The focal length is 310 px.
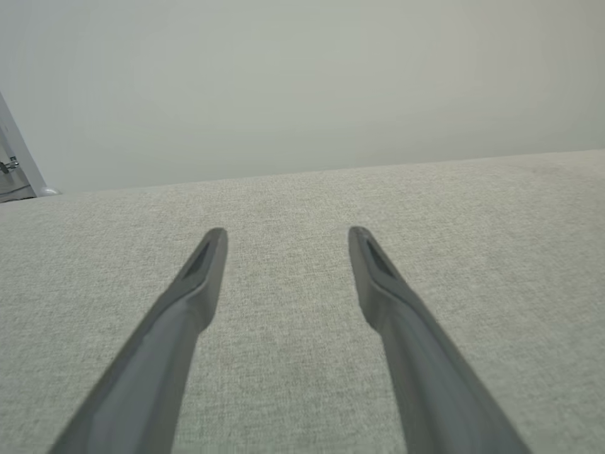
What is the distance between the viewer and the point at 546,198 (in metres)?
0.275

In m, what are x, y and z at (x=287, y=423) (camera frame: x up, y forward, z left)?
(-0.080, 0.126, 0.006)

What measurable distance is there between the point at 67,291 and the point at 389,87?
49.9 centimetres

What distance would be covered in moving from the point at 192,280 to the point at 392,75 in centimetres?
50.5

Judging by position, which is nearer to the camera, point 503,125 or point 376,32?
point 376,32

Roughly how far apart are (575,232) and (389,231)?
13.4 centimetres

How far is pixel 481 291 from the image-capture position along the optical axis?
18.4 centimetres

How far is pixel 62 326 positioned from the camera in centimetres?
15.5

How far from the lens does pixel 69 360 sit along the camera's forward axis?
5.54 inches

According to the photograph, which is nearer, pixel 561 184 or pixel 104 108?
pixel 561 184

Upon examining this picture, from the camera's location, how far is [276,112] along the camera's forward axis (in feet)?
1.603

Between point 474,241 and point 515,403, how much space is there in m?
0.111

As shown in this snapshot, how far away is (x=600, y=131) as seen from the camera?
61.4 centimetres

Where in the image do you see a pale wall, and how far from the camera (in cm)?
[312, 82], 46.9 cm

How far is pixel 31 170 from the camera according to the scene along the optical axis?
0.492m

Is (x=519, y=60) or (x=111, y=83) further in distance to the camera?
(x=519, y=60)

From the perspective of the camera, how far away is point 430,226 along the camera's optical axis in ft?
0.766

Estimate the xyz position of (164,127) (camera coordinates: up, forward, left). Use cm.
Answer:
(16.3, 47.6, 22.5)
